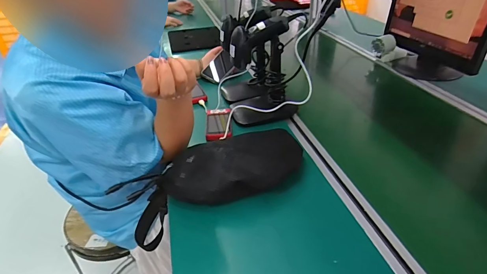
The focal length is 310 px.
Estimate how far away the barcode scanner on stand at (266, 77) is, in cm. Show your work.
Endpoints: (259, 22), (259, 125)
Physical size ≈ 24.7 cm
Apparent size = 125 - 22 = 103 px
Depth = focal length · physical size / apparent size = 310 · 24.7 / 103 = 74.3 cm
